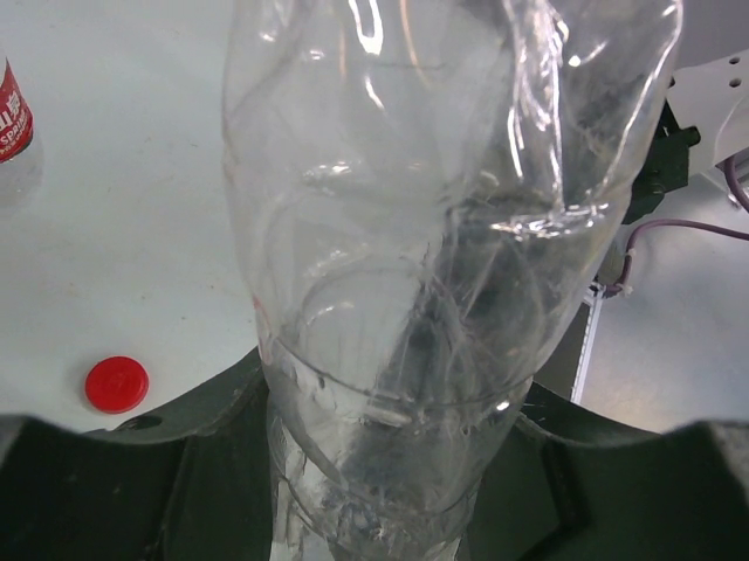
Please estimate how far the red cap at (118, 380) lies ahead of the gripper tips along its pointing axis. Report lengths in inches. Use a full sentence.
The red cap at (118, 380) lies ahead of the gripper tips, along the gripper axis, by 1.6 in.
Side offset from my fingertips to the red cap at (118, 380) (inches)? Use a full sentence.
Laterally, the red cap at (118, 380) lies away from the gripper tips by 5.8 in to the left.
